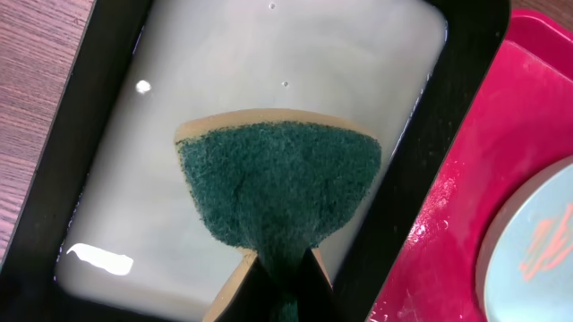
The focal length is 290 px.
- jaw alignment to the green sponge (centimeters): 0.1 left and 3.0 up
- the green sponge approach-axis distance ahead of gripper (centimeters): 0.9
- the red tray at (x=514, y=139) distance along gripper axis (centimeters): 13.0
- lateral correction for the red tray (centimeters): 17.0 right
